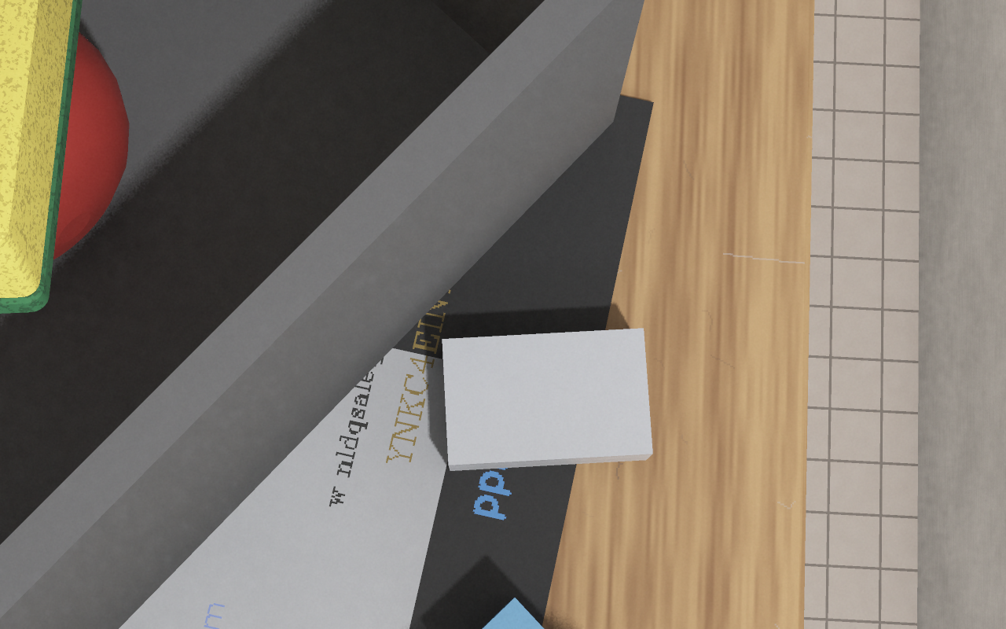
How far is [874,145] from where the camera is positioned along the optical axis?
1.278 m

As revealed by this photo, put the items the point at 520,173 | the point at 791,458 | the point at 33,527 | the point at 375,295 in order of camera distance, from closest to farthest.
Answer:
1. the point at 33,527
2. the point at 375,295
3. the point at 520,173
4. the point at 791,458

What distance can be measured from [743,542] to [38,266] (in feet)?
0.689

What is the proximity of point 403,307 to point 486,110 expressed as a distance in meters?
0.091

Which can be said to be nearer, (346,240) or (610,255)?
(346,240)

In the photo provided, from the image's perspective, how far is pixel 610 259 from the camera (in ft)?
1.496

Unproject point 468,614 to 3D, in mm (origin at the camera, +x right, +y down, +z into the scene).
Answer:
(-10, 83, 437)

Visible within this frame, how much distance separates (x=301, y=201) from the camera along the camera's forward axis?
1.493ft

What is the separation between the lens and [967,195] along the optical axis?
1.137 meters

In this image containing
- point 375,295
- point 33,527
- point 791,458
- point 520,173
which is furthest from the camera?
point 791,458

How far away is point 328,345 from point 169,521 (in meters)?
0.058

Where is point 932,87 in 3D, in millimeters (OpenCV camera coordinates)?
(339, -179, 1247)

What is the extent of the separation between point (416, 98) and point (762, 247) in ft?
0.361

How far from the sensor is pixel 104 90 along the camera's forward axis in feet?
1.341

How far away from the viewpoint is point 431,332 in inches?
17.78

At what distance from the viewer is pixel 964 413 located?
3.656 ft

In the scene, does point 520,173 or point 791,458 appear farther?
point 791,458

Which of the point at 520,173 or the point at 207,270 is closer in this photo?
the point at 520,173

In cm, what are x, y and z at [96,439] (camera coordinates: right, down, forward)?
(-11.4, 3.5, 44.2)

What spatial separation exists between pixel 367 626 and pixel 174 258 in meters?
0.118

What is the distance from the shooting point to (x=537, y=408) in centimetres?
42.9

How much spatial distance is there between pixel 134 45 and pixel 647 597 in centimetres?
21.8

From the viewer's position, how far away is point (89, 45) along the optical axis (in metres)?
0.413
